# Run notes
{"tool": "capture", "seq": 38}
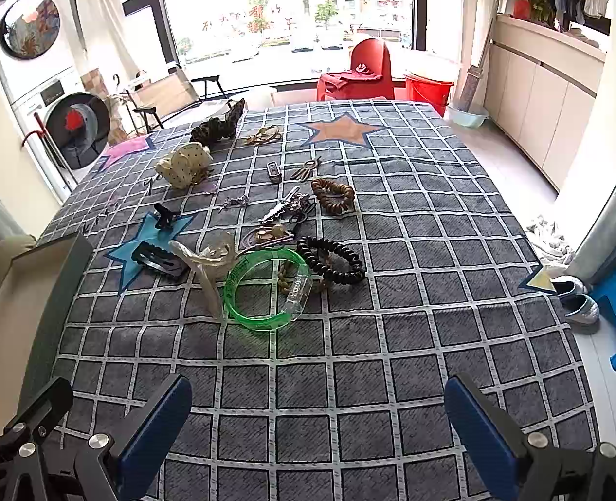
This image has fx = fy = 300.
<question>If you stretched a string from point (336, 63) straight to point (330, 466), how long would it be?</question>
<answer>Looks like 228.5 centimeters.</answer>
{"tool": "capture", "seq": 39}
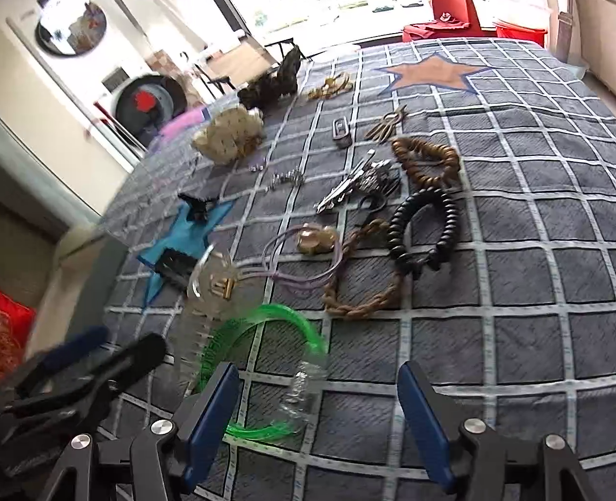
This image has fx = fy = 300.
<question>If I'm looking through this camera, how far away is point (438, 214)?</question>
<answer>The camera is 17.2 centimeters from point (438, 214).</answer>
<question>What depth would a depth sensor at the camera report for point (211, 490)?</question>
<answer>12.2 centimeters or so.</answer>
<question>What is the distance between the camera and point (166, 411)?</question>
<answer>Around 16.5 centimeters.</answer>
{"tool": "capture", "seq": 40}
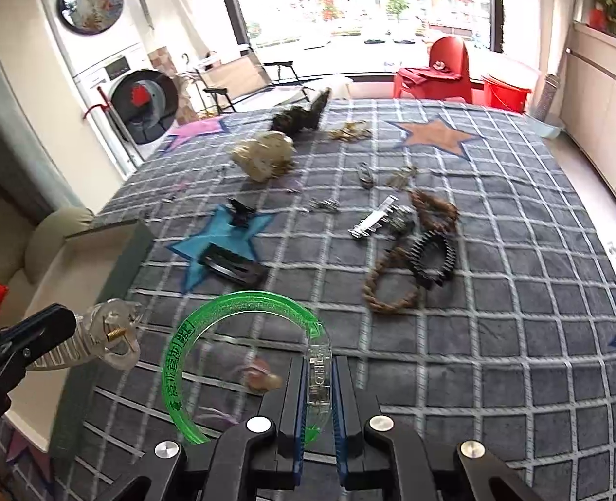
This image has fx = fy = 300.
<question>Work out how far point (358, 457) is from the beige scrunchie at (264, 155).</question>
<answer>Just about 35.9 centimeters.</answer>
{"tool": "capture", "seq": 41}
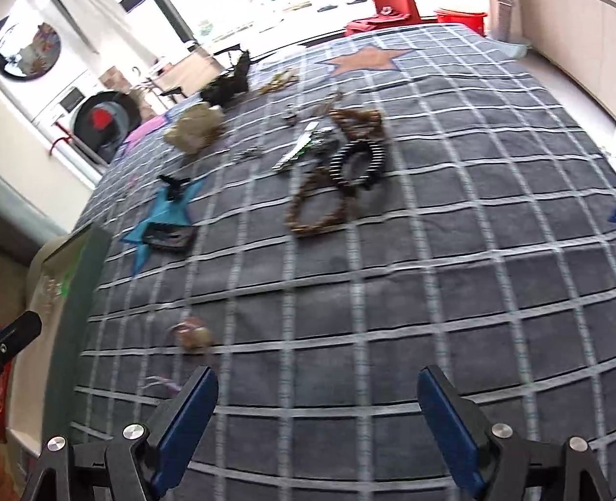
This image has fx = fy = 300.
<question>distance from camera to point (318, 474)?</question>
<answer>12.0 centimeters from the camera.</answer>
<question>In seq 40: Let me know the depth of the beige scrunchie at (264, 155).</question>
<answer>Roughly 36.7 centimeters from the viewpoint.</answer>
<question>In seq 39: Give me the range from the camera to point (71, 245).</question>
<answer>Roughly 63.3 centimeters.</answer>
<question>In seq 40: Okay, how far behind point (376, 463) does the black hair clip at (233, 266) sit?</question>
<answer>Roughly 22.5 centimeters.</answer>
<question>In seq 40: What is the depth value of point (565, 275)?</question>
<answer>Close to 20.9 centimeters.</answer>
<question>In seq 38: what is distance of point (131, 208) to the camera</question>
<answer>Point (131, 208) sits about 38.9 centimeters away.</answer>
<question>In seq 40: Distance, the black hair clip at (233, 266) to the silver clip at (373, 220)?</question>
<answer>I get 14.4 centimeters.</answer>
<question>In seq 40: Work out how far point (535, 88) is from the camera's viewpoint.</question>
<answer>Looks like 123.2 centimeters.</answer>
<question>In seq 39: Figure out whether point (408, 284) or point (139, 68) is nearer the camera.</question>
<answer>Closer: point (408, 284)</answer>
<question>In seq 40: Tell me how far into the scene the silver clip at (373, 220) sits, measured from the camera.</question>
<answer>That's 28.8 centimeters.</answer>
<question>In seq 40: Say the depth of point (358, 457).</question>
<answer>Maybe 6.1 centimeters.</answer>
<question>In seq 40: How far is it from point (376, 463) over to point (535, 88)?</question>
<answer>About 209.2 centimeters apart.</answer>
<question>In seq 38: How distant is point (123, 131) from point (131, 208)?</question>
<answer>Around 194.7 centimeters, point to point.</answer>
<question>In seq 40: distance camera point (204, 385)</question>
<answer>Approximately 21.0 centimeters.</answer>
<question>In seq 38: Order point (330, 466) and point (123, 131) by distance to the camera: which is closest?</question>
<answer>Point (330, 466) is nearer the lens.</answer>
